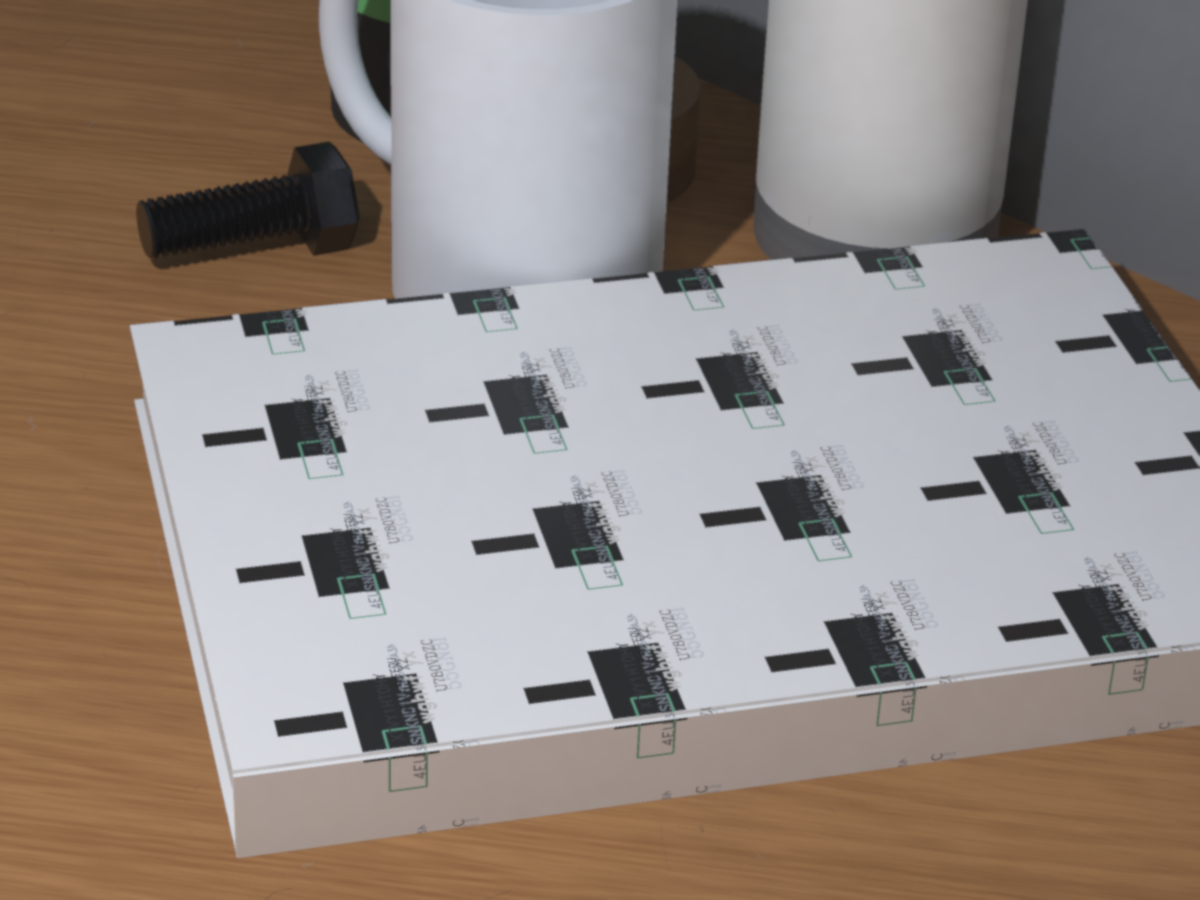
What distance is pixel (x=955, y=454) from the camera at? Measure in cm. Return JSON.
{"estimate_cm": 72.8}

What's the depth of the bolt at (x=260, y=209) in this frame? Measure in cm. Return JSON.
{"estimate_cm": 81.9}

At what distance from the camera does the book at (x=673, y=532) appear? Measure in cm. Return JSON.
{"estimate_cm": 70.0}

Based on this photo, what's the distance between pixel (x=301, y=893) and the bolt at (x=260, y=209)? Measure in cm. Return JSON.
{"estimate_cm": 24.0}

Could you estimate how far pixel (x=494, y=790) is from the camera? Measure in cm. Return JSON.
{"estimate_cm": 64.9}

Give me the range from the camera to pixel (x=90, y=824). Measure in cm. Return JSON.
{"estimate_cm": 64.9}

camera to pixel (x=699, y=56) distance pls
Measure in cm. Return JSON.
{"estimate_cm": 91.6}

